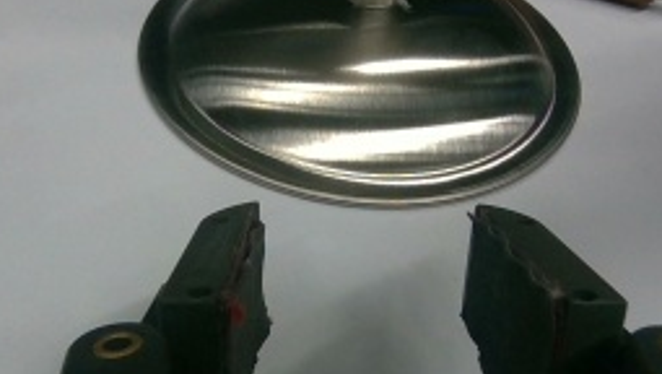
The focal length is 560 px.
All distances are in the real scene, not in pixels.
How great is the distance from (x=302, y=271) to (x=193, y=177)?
41 mm

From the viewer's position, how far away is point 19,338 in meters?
0.114

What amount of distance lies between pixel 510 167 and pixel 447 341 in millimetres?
58

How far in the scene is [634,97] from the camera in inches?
7.55

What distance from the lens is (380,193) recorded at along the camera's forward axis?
0.483ft

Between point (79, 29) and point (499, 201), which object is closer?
point (499, 201)

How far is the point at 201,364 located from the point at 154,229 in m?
0.073

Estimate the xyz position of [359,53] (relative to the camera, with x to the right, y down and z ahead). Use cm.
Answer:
(0.8, -4.0, 17.2)

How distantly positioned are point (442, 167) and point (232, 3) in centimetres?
9.1

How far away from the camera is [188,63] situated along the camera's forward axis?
173 millimetres

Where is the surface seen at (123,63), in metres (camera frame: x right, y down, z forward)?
(-0.066, -0.039, 0.179)

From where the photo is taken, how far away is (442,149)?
0.522 feet

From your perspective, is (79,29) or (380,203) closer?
(380,203)

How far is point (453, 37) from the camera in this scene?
0.592ft

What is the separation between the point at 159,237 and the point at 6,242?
0.036 m

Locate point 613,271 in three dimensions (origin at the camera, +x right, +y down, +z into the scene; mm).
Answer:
(71, 21, 142)

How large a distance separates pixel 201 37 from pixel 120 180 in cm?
5.9

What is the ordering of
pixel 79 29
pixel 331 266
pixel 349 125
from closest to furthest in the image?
pixel 331 266 → pixel 349 125 → pixel 79 29

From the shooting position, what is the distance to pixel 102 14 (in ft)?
0.643

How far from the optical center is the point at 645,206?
15.8 centimetres

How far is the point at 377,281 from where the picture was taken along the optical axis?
13.2 cm

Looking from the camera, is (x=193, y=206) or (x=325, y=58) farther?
(x=325, y=58)

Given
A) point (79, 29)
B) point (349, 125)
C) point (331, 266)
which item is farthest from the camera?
point (79, 29)
